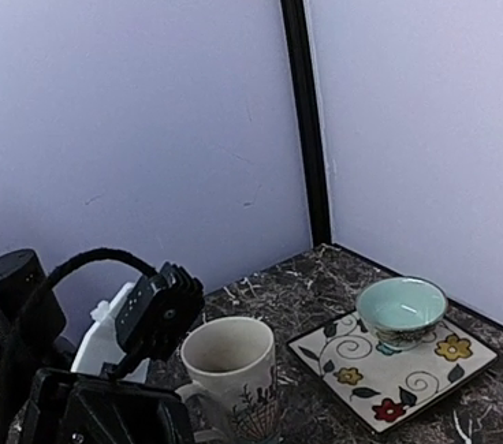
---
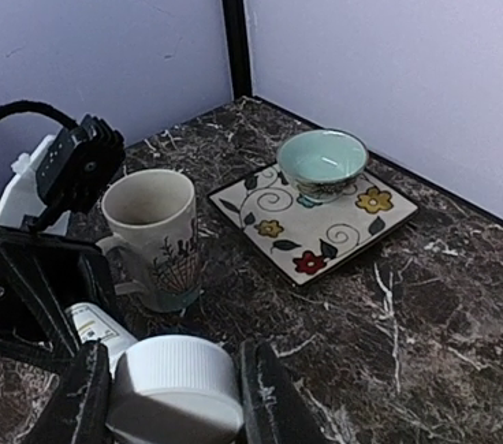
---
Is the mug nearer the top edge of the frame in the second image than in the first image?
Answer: yes
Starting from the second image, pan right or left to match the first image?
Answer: left
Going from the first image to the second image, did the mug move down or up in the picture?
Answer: up
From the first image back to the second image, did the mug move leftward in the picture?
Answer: yes
